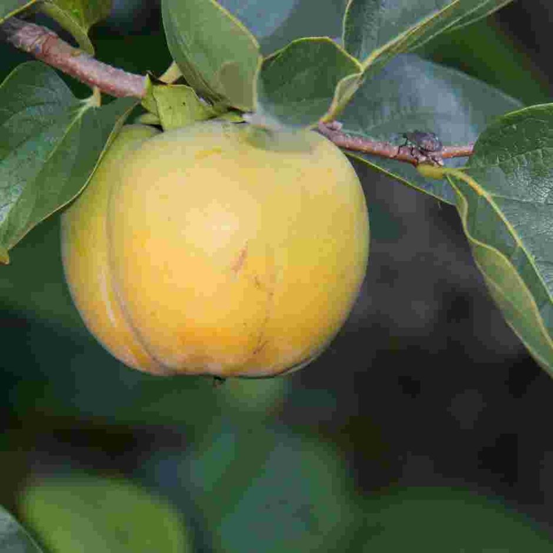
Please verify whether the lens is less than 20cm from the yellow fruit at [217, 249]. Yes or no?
No

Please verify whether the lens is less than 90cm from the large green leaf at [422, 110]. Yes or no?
Yes

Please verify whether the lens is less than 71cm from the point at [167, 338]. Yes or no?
Yes

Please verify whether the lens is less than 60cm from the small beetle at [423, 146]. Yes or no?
Yes

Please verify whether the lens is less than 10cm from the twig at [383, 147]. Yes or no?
No

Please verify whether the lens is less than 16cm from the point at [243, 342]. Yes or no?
No

